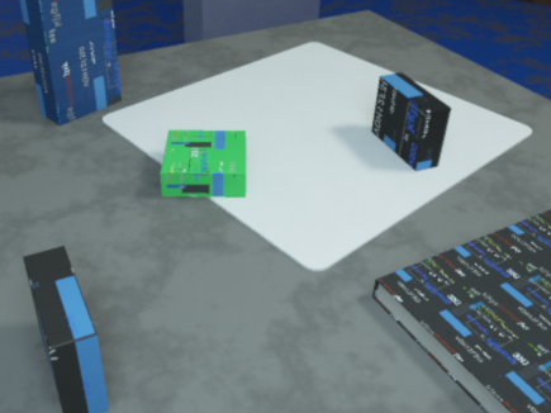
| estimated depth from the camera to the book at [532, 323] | 45.7cm |
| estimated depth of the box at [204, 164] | 58.1cm |
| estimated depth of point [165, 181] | 57.4cm |
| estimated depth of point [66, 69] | 65.8cm |
